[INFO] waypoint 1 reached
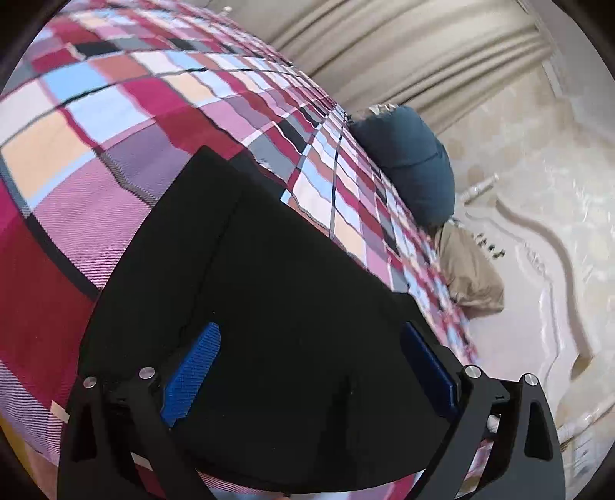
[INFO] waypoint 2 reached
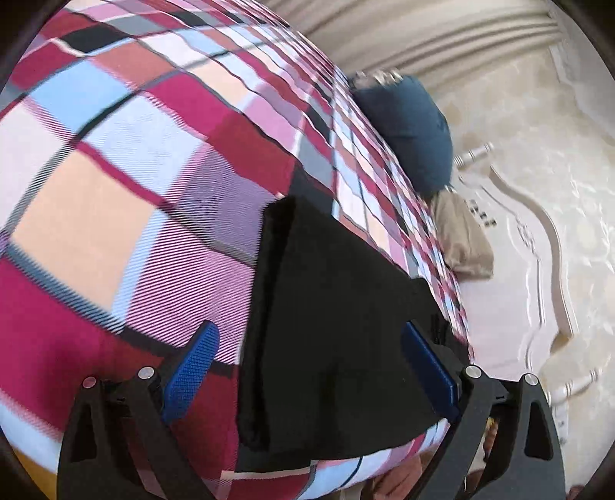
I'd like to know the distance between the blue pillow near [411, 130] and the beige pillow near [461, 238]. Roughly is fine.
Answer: Around 47 centimeters, point to point.
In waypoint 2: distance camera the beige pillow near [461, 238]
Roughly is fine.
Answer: Close to 81 centimeters.
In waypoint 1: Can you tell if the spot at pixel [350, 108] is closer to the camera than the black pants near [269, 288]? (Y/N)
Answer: N.
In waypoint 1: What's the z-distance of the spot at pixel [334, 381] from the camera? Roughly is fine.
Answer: The spot at pixel [334, 381] sits about 14 centimeters away.
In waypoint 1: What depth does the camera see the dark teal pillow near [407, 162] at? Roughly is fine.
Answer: It's about 74 centimeters away.
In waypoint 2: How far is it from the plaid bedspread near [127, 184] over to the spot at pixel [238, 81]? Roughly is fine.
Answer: 18 centimeters
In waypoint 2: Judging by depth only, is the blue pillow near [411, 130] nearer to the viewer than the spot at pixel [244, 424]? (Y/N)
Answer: N.
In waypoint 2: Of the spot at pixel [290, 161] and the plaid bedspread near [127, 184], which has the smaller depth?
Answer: The plaid bedspread near [127, 184], I think.
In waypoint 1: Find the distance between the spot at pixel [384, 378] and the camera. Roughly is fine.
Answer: 18 centimeters.
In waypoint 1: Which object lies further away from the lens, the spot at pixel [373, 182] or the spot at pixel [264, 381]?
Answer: The spot at pixel [373, 182] is the more distant one.
